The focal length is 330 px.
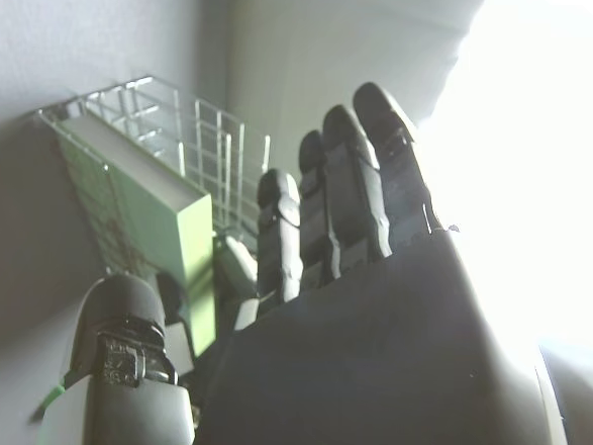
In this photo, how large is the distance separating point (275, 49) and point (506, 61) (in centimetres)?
26.3

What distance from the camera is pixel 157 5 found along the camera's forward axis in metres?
0.32

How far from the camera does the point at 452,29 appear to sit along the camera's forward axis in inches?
13.26

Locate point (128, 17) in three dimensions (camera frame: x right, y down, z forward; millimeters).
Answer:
(-151, -184, 300)

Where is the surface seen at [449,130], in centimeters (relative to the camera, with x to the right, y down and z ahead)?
(18.7, -11.2, 39.5)

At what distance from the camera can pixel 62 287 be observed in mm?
393

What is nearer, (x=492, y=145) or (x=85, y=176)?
(x=85, y=176)

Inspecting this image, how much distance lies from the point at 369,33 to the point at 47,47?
306mm

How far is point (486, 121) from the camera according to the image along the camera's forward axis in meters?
0.38

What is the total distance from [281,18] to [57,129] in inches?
10.57

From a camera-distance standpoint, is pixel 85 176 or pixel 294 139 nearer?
pixel 85 176

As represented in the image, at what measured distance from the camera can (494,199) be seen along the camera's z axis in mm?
428

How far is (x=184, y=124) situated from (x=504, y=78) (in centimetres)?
36.7

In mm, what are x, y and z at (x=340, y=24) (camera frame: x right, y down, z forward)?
(51, -225, 372)

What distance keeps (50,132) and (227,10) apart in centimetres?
23.6

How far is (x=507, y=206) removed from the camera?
1.406 feet

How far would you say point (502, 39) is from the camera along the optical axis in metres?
0.33

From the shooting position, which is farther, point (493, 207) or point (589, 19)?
point (493, 207)

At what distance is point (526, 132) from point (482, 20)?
13.5 centimetres

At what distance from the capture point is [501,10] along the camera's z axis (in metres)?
0.31

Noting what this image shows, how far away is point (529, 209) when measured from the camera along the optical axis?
42.2 cm
